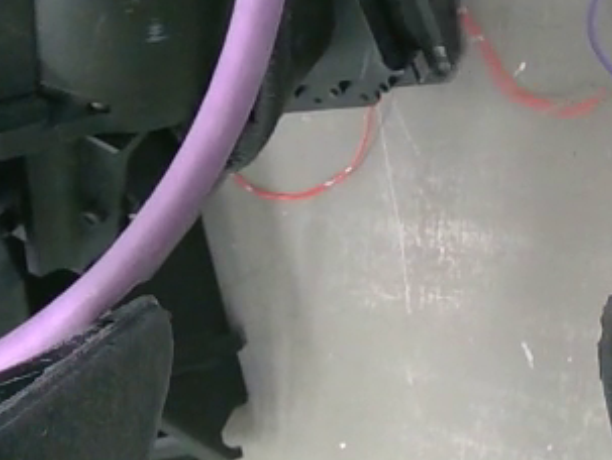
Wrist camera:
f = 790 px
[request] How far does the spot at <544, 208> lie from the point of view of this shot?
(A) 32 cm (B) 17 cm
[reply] A
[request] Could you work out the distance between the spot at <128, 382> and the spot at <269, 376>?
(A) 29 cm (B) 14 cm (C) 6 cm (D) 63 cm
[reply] A
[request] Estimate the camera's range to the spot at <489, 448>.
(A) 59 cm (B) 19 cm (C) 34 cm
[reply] C
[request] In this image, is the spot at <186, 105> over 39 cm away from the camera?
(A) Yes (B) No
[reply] B
